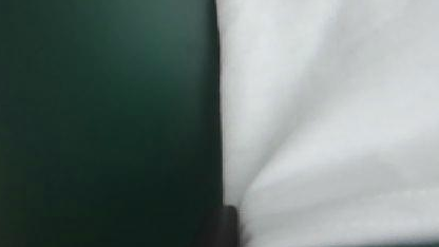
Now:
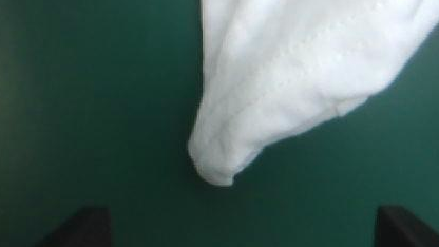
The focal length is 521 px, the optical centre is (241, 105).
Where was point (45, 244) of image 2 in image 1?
on the gripper
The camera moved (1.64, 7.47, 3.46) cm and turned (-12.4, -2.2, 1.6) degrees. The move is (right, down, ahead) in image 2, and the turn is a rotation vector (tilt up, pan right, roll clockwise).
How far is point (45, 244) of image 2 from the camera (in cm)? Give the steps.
Same point in image 1: it moves with the camera, so can't triangulate
Estimated depth ≈ 9.7 cm
